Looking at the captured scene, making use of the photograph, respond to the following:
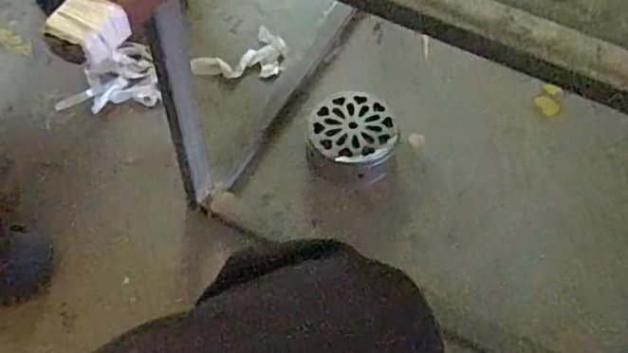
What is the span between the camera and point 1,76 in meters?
0.992

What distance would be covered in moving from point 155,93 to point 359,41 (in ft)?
1.248

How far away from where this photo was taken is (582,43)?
1.378 feet

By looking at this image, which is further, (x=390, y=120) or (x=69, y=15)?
(x=390, y=120)

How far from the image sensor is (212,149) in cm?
94.4

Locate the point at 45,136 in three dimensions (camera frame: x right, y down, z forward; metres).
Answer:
(-0.427, -0.064, 0.958)

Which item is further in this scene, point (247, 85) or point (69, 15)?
point (247, 85)

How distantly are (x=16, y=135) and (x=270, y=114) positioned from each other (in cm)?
40.2

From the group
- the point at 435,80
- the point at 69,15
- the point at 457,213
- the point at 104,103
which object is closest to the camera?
the point at 69,15

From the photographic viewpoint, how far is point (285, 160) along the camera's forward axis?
2.947ft

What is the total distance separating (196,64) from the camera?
1023 millimetres

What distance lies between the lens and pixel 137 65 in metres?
1.014

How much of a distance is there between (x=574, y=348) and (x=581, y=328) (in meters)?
0.029

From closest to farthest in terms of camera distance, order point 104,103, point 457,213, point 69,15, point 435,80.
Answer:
point 69,15
point 457,213
point 104,103
point 435,80

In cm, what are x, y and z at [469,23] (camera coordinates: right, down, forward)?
(10.9, -10.7, 42.3)

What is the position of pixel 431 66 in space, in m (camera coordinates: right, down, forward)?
(0.213, -0.199, 1.096)

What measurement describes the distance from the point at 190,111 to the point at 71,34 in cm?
49.9

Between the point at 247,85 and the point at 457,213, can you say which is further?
the point at 247,85

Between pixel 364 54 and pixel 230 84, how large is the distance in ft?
0.867

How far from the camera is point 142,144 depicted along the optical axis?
0.936 metres

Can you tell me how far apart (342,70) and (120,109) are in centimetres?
40.7

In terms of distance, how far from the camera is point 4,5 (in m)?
1.085

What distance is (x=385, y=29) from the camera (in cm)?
109.7
